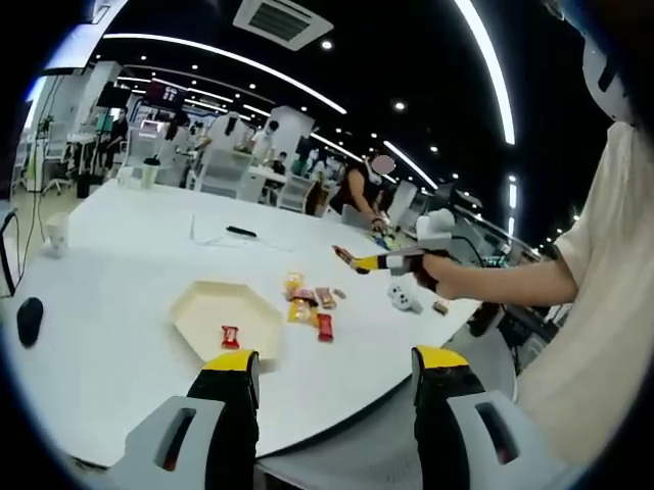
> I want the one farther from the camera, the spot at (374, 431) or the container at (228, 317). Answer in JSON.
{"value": "container at (228, 317)"}
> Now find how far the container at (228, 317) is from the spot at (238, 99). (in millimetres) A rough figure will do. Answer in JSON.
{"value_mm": 6583}
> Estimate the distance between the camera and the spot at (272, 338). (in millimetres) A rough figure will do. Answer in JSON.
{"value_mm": 366}
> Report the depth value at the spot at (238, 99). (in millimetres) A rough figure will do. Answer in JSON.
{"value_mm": 4627}
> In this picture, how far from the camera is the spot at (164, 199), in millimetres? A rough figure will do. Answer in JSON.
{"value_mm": 710}
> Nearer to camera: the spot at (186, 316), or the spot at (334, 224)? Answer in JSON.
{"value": "spot at (186, 316)"}
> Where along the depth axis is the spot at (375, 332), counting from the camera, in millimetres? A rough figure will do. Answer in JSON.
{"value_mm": 539}
